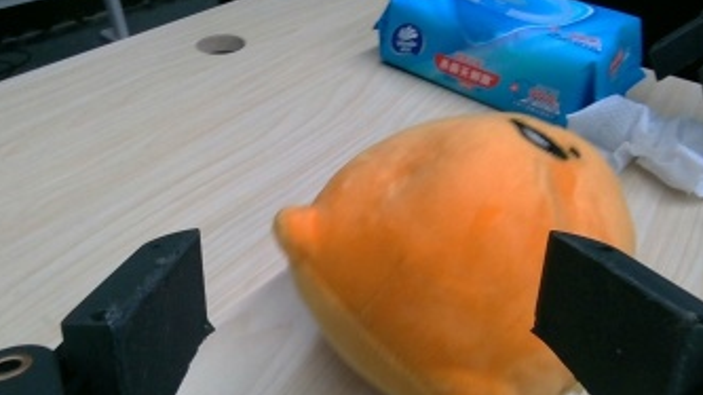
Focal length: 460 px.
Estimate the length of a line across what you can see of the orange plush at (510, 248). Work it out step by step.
True size: about 12.5 cm
Opposite edges: (334, 348), (619, 187)
Apparent size = sqrt((619 - 334)^2 + (348 - 187)^2) = 327 px
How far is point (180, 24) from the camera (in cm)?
50.1
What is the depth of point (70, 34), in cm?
202.2
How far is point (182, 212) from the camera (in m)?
0.290
